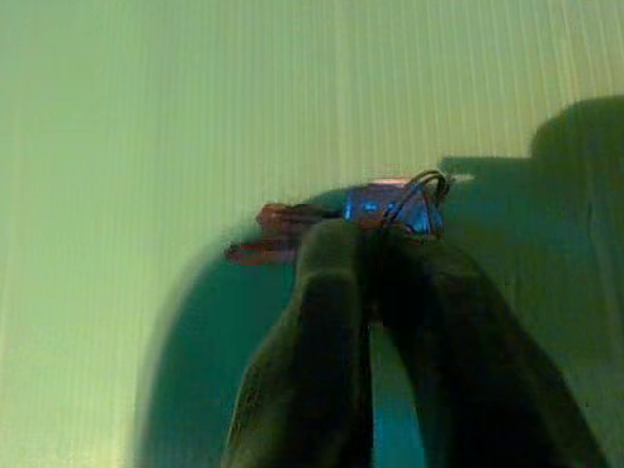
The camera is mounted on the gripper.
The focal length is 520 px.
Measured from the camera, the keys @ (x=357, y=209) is 11.7 cm away.
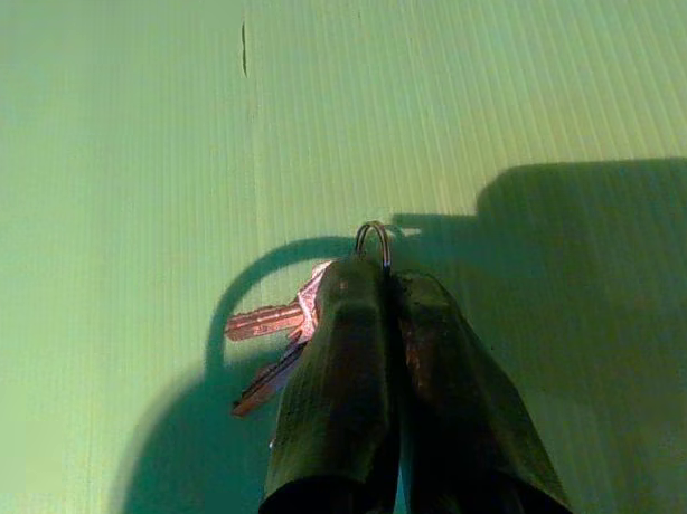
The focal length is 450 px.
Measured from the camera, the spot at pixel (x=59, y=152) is 17.6 cm away.
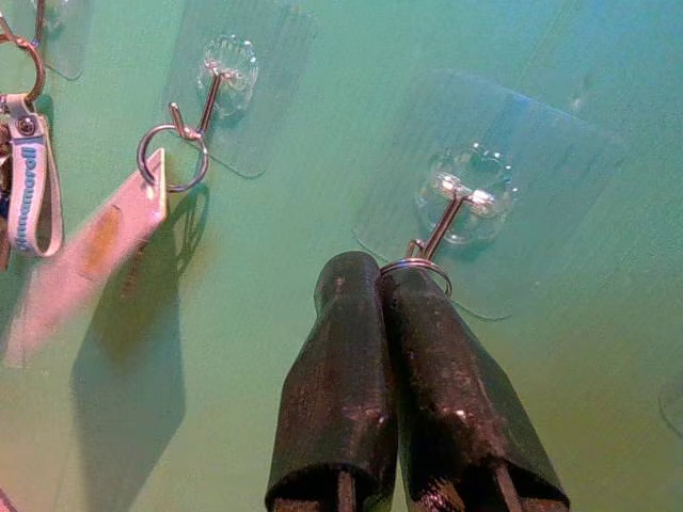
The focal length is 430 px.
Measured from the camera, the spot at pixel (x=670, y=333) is 10.6 cm away.
